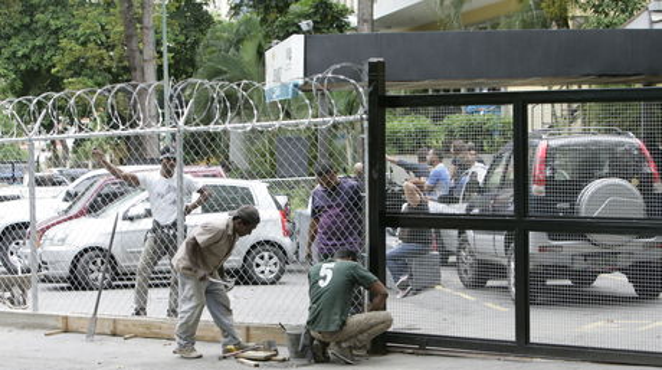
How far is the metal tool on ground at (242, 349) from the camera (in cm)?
982.8
